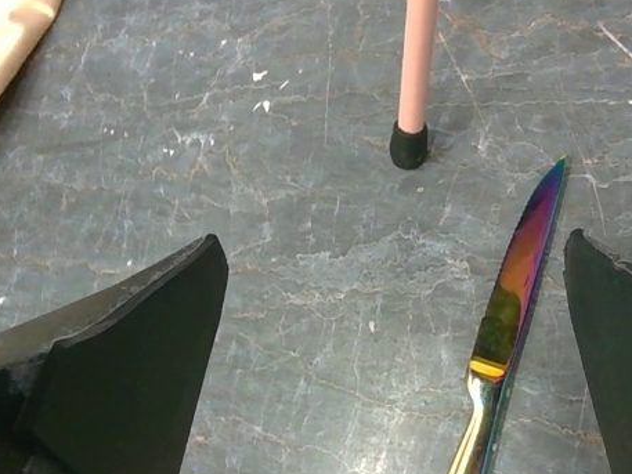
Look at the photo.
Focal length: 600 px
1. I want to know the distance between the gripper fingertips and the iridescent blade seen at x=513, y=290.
143mm in a straight line.
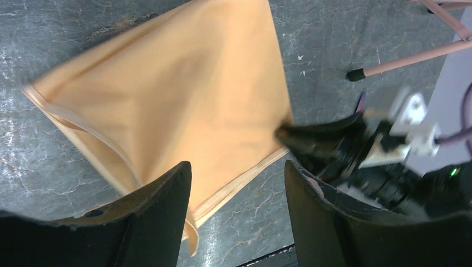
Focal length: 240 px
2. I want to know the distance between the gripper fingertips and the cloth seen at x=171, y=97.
131mm in a straight line.
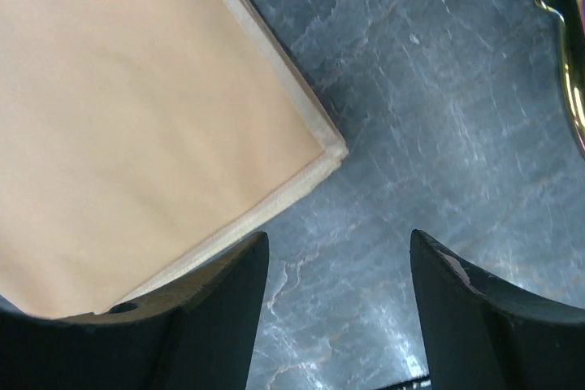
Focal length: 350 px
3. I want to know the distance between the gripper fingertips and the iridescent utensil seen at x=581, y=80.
143mm in a straight line.
